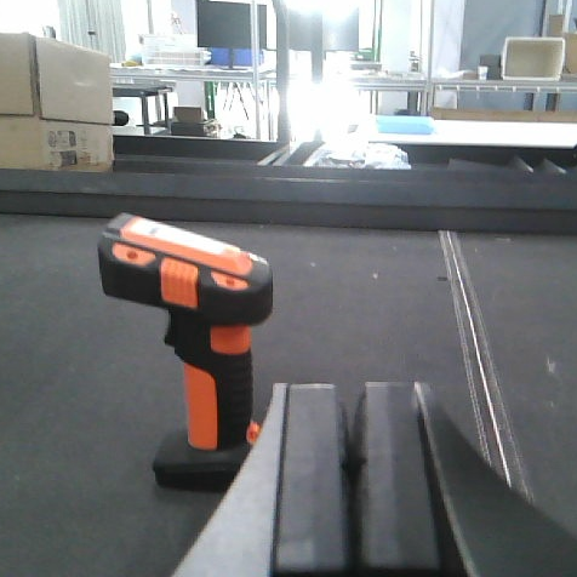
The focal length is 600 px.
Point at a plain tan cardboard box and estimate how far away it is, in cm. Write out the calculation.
Pixel: (38, 92)
Endpoints: (36, 38), (36, 167)
Span in pixels = 167 - 38 = 129 px
True span ≈ 21.0 cm
Depth = focal length * true span / span in pixels = 600 * 21.0 / 129 = 97.7 cm
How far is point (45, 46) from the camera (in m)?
1.007
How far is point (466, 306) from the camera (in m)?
0.708
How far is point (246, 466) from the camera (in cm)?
9.4
